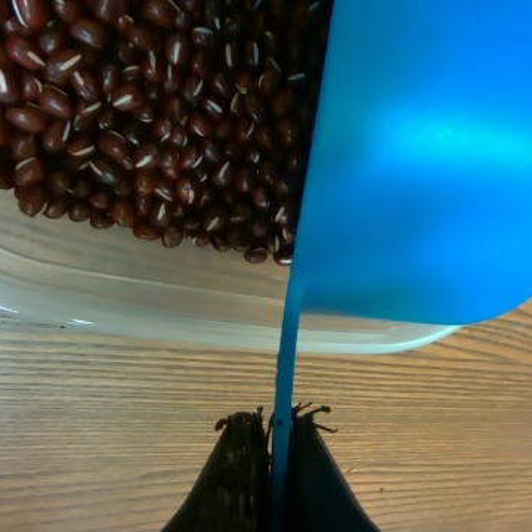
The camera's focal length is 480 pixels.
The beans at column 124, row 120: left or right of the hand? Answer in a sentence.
To reach the beans at column 124, row 120, the hand has to go left.
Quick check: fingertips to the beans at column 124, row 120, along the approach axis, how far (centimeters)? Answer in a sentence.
Moving straight along its axis, the tool tip reaches the level of the beans at column 124, row 120 after 4.5 centimeters.
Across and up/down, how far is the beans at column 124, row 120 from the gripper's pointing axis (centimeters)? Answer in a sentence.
The sideways and vertical offset from the gripper's axis to the beans at column 124, row 120 is 3.8 centimeters left and 5.5 centimeters up.
